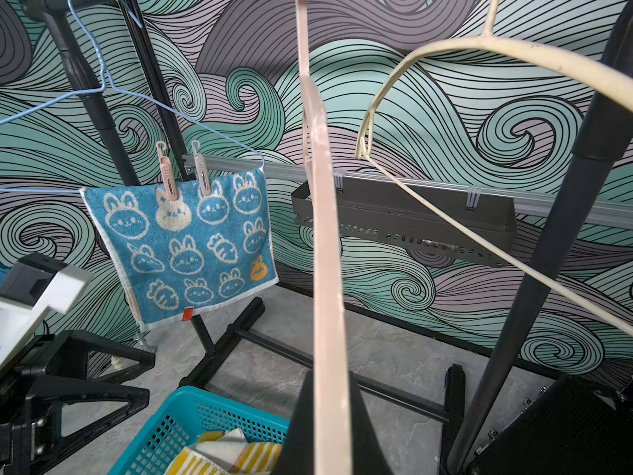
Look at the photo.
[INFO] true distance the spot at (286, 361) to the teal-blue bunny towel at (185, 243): 39.9cm.
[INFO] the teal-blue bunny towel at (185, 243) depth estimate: 44.0cm.
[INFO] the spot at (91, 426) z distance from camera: 22.7cm.
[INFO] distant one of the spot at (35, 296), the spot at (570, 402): The spot at (570, 402).
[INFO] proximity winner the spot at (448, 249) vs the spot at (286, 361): The spot at (448, 249).
